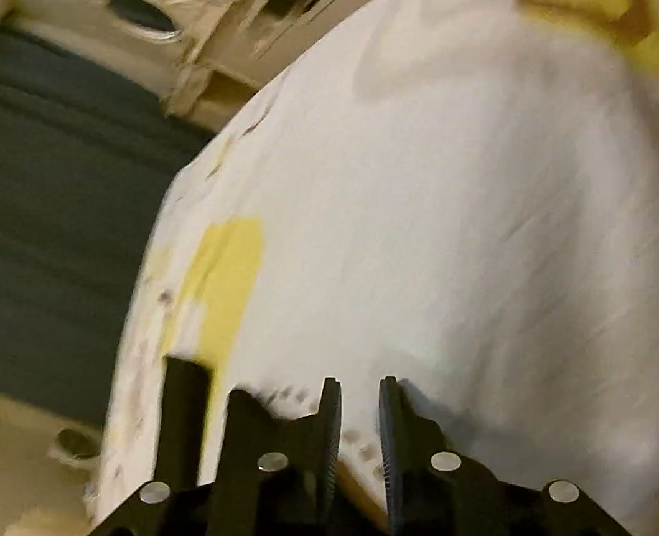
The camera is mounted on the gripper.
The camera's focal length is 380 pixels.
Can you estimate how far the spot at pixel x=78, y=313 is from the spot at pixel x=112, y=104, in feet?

Straight line: 5.5 feet.

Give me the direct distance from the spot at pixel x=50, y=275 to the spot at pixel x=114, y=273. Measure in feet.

The distance is about 1.8 feet.

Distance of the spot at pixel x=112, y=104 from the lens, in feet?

That's 8.4 feet.

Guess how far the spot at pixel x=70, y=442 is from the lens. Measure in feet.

Looks like 7.5 feet.

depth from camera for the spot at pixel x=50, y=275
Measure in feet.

It's roughly 7.9 feet from the lens.

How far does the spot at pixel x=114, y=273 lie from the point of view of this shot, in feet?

8.7 feet from the camera.

